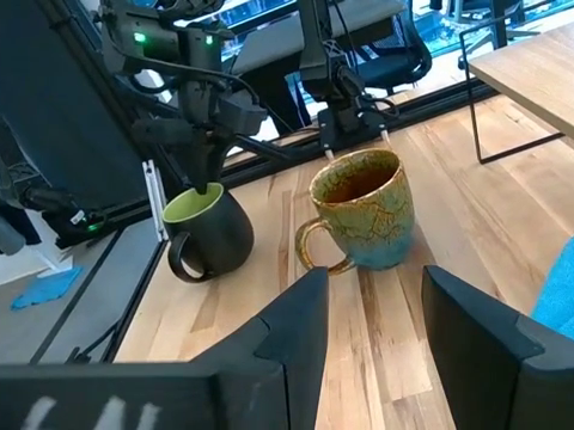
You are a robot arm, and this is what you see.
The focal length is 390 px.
> How far ahead of the fingertips, in the direction they point, is the mug at (x=207, y=227)?
13.4 inches
> Please report the left/right offset of the handle at (x=178, y=266) from the gripper.
Left 8.4 inches
> Tell me the along-axis distance from the gripper's tips to the handle at (x=178, y=266).
12.6 inches
> You're trying to reach the mug at (x=207, y=227). Move left or right?
Left
